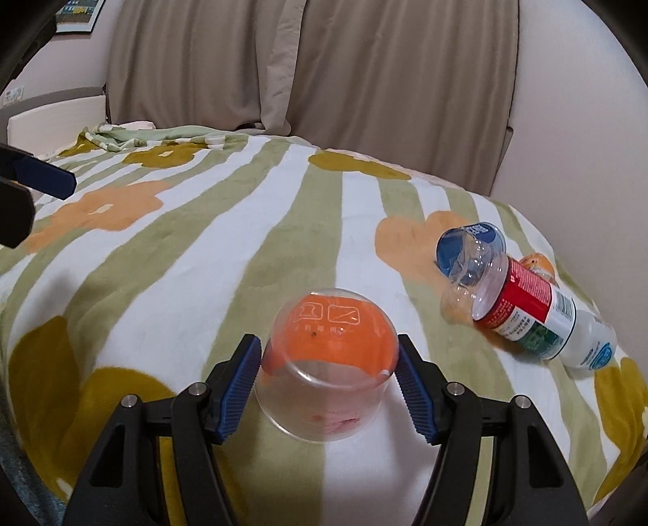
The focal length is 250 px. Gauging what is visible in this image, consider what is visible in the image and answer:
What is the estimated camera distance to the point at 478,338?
0.170 metres

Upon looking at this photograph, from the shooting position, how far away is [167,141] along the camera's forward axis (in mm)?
577

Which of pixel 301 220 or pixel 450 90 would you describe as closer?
pixel 301 220

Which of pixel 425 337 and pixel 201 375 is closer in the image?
pixel 201 375

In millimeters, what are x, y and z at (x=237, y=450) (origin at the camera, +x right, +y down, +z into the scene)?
(-40, 81, 89)

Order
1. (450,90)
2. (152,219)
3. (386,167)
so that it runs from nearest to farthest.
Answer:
(152,219) < (386,167) < (450,90)

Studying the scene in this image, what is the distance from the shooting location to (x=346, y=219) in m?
0.311

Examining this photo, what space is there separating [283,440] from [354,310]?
72 millimetres

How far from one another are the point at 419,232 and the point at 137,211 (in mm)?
365

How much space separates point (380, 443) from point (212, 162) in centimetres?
54.5

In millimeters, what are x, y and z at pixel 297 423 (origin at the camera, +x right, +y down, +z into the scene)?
(-12, 68, 100)

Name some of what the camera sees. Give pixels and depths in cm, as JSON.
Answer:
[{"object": "cup", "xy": [326, 364], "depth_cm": 9.5}]

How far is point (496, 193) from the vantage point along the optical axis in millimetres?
845

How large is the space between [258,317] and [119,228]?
0.644 ft

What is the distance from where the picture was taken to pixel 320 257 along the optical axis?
227mm

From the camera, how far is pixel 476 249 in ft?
0.616

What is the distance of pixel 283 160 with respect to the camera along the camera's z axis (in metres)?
0.482

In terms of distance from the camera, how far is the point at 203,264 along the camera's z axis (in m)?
0.184
